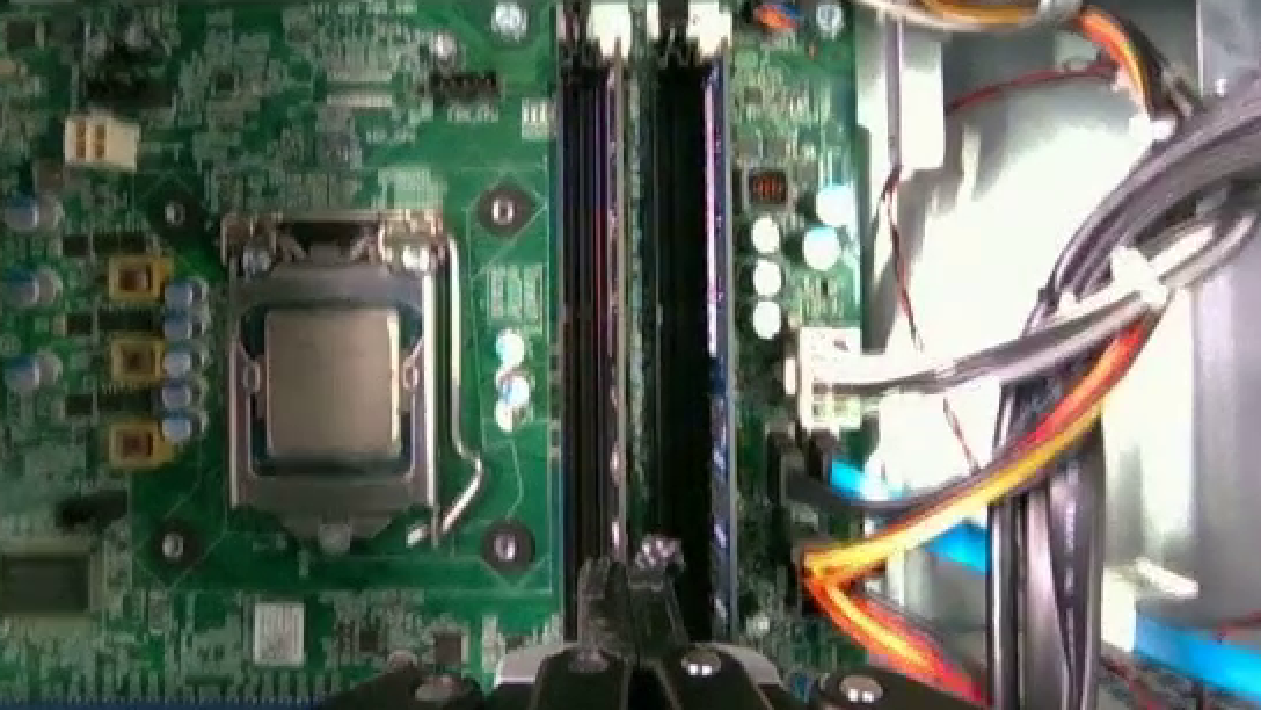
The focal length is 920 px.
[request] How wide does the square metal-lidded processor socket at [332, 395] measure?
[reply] 1in
